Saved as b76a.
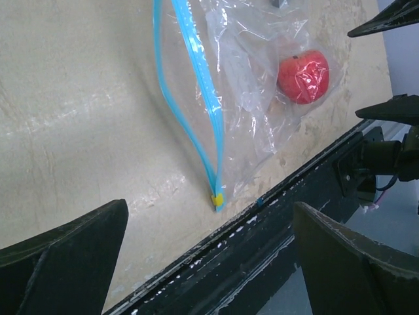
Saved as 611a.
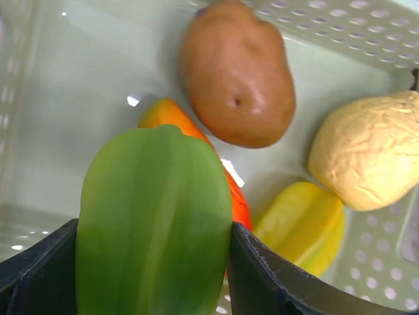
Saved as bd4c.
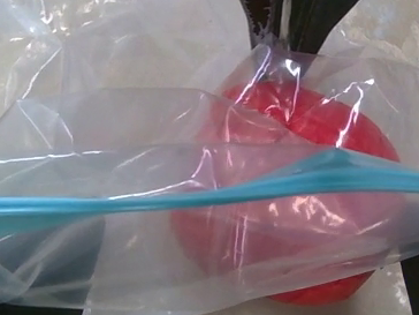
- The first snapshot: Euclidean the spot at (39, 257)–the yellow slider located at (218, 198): 238mm
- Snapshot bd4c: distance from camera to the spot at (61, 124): 191mm
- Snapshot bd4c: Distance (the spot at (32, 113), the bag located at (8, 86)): 18mm
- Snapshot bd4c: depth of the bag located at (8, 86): 204mm
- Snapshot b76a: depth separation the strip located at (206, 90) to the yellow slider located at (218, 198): 73mm
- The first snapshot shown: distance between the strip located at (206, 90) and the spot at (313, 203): 285mm
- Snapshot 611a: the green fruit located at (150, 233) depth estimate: 108mm
